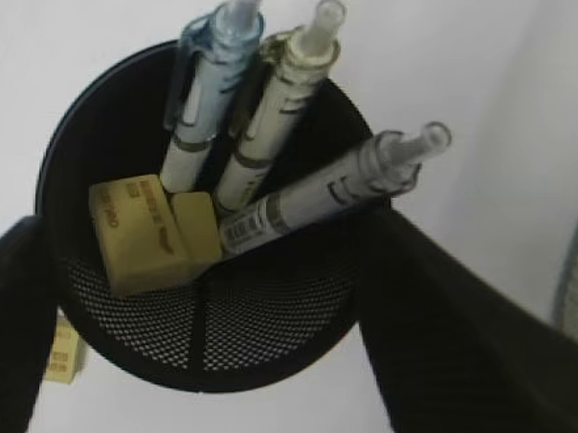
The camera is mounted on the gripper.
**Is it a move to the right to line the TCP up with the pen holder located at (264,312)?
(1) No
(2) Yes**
(2)

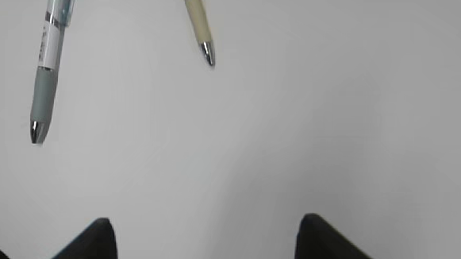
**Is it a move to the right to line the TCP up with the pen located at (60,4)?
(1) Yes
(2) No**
(2)

